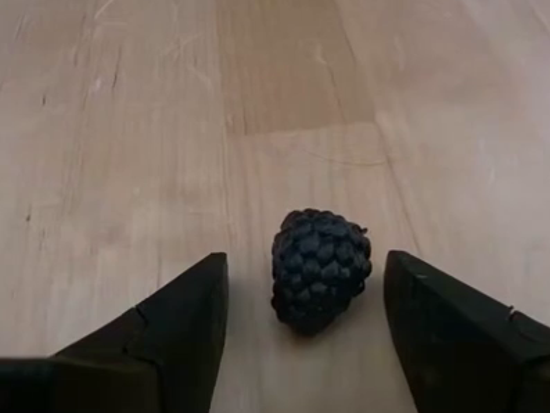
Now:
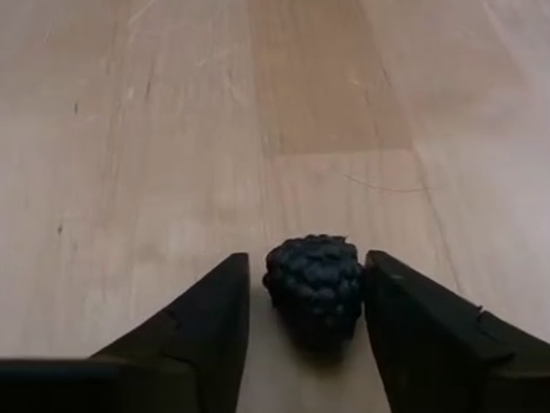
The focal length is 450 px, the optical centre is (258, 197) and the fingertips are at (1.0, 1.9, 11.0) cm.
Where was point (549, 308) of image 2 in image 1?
[508, 270]
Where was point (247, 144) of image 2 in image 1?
[210, 127]
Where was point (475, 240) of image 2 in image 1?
[437, 208]
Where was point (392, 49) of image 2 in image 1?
[358, 25]
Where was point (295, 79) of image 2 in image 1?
[260, 61]
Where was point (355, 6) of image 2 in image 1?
out of view
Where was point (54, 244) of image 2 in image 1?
[22, 233]
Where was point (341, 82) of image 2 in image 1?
[306, 61]
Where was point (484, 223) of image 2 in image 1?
[446, 191]
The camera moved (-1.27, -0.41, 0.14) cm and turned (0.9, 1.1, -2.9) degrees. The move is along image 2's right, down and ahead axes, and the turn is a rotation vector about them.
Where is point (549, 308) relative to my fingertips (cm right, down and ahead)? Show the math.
In image 1: (508, 270)
Lens distortion: small
Corrected for the turn = (508, 270) rotated by (-0.9, -1.1, 2.9) degrees = (493, 289)
Shift in x = 493 − 549 = -56 px
Pixels from centre = 493 − 258 = 235 px
Depth = (focal length × move right − pixels from centre × move ahead) ÷ shift = (450 × (-1.27) − 235 × 0.14) ÷ (-56) = (-571.5 − 32.9) ÷ (-56) = -604.4 ÷ (-56) = 10.8 cm
Right of the camera = (x − centre x) × depth ÷ focal length = (549 − 258) × 10.8 ÷ 450 = 7.0 cm
Down from the camera = (y − centre y) × depth ÷ focal length = (308 − 197) × 10.8 ÷ 450 = 2.7 cm
Offset = (right, down, depth) − fingertips = (7.0, 2.7, 10.8) − (1.0, 1.9, 11.0) = (6.0, 0.8, -0.2) cm
Between the fingers? no
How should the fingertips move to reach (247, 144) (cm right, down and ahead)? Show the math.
In image 1: (210, 127)
Lens distortion: small
Corrected for the turn = (210, 127) rotated by (-0.9, -1.1, 2.9) degrees = (205, 132)
Shift in x = 205 − 247 = -42 px
Pixels from centre = 205 − 258 = -53 px
Depth = (focal length × move right − pixels from centre × move ahead) ÷ shift = (450 × (-1.27) − (-53) × 0.14) ÷ (-42) = (-571.5 − (-7.42)) ÷ (-42) = -564.08 ÷ (-42) = 13.4 cm
Right of the camera = (x − centre x) × depth ÷ focal length = (247 − 258) × 13.4 ÷ 450 = -0.3 cm
Down from the camera = (y − centre y) × depth ÷ focal length = (144 − 197) × 13.4 ÷ 450 = -1.6 cm
Offset = (right, down, depth) − fingertips = (-0.3, -1.6, 13.4) − (1.0, 1.9, 11.0) = (-1.3, -3.5, 2.4) cm
Between the fingers? no
